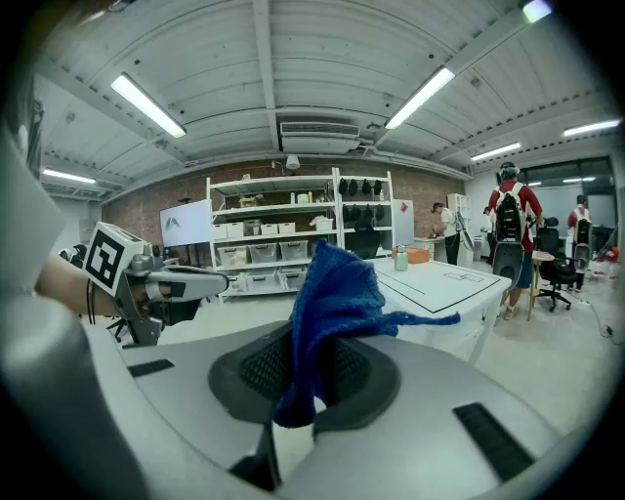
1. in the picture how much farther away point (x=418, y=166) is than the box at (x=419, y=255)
Approximately 2.04 m.
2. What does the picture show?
A fisheye view of a workshop with a gripper holding blue fabric, white shelves against a brick wall, a white table and a few people in the background.
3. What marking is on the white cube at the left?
a black and white square marker
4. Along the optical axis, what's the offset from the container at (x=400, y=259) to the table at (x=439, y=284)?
Approximately -0.26 m.
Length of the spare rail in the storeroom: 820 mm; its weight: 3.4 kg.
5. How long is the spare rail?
The spare rail is 820 mm long.
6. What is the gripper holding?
a blue cloth
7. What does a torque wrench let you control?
how tightly a bolt is turned
